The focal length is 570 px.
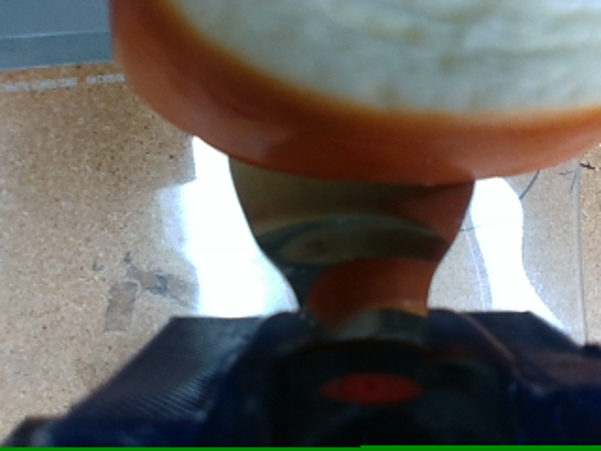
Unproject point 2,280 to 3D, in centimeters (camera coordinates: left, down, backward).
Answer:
(12.9, 2.4, -24.3)

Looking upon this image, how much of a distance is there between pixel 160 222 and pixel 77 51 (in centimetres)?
9.6

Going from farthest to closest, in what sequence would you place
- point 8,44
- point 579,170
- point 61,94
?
point 579,170 → point 61,94 → point 8,44

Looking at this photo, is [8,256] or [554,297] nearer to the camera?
[8,256]

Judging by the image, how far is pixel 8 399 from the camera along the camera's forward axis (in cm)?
25.0

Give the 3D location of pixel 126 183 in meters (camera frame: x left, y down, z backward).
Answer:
(0.080, -0.018, -0.253)

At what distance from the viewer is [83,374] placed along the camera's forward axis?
25.9cm

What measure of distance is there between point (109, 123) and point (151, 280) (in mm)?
72

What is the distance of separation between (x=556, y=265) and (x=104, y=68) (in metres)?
0.26

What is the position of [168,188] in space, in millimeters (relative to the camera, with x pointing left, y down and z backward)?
(64, -16, -258)

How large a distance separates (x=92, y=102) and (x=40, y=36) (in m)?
0.07

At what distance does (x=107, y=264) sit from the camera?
25.5 cm

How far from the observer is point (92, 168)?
247 mm

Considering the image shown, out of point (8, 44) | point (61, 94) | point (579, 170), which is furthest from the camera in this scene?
point (579, 170)

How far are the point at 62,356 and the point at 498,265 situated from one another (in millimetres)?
226

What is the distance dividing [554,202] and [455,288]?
0.08 m

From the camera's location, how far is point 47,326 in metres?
0.25

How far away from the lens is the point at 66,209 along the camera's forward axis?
0.25 meters

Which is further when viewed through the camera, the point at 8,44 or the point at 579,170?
the point at 579,170

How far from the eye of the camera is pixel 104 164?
24.9cm

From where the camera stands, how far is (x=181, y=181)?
0.852ft

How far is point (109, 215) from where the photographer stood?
0.828 feet
